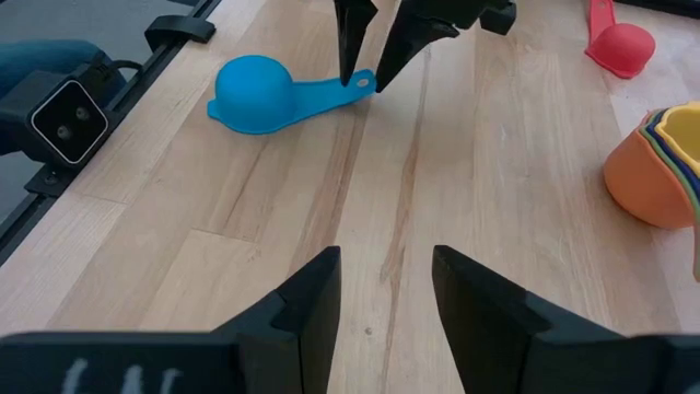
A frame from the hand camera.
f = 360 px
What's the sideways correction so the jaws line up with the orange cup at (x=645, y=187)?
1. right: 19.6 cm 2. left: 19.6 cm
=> 1. right: 19.6 cm
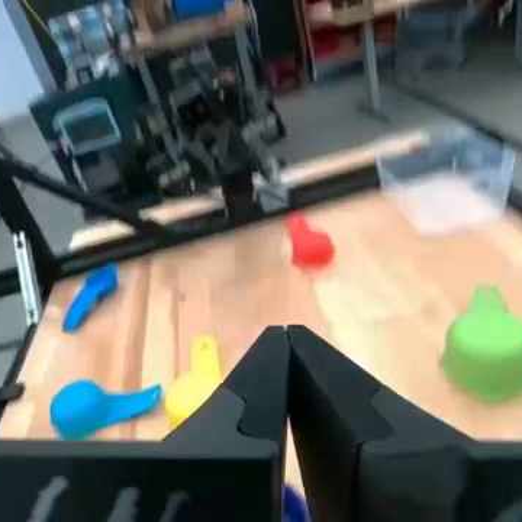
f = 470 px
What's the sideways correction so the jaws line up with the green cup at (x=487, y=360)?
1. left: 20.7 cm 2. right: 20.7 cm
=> 2. right: 20.7 cm
